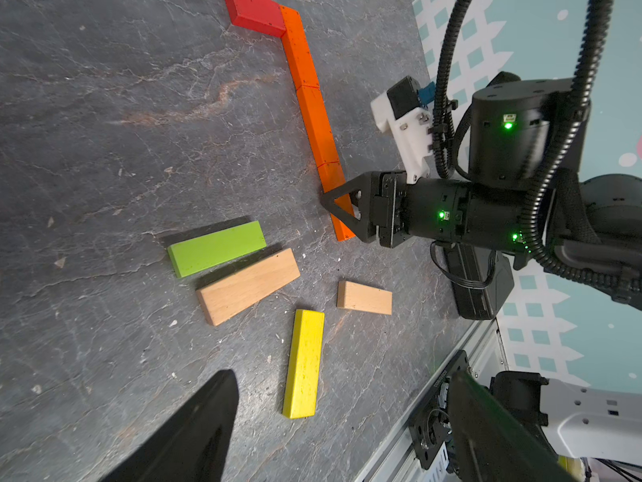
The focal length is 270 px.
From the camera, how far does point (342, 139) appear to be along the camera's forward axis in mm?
368

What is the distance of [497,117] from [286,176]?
201mm

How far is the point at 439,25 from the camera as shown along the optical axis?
60.5 centimetres

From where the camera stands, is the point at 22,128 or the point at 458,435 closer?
the point at 458,435

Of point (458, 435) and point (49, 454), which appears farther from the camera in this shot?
point (49, 454)

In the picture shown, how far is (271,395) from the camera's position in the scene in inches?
9.92

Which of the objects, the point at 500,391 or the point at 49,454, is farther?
the point at 500,391

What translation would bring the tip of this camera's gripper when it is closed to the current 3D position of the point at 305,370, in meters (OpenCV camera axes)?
(-0.021, 0.068, 0.166)

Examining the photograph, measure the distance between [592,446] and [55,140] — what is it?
0.561 meters

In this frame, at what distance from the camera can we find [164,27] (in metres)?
0.238

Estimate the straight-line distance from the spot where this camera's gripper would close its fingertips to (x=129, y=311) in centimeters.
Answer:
17.1

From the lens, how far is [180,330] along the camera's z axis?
0.214m

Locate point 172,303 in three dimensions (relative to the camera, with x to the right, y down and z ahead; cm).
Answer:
(-11.1, 4.4, 21.3)

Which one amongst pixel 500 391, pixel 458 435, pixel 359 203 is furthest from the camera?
pixel 500 391

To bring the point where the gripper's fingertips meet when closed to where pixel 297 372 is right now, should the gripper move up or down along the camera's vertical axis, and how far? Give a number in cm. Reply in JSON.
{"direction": "down", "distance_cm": 6.6}

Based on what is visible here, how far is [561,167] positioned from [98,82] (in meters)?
0.331

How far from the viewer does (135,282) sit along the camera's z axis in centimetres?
20.1

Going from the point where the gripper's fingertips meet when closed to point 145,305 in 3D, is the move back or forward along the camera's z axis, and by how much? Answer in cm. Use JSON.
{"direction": "forward", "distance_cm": 10.6}

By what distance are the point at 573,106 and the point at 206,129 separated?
27.4 centimetres

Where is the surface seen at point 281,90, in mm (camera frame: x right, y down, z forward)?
(-44, -163, 311)

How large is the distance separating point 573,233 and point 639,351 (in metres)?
0.533

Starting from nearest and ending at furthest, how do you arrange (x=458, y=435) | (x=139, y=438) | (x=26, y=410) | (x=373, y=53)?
(x=458, y=435), (x=26, y=410), (x=139, y=438), (x=373, y=53)

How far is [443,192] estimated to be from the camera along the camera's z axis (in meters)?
0.242

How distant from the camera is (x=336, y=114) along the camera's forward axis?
36.8cm

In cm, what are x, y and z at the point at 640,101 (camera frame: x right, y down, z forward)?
(53.3, -21.7, 40.2)

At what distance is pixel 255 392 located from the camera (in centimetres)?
24.3

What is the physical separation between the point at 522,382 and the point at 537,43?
22.86 inches
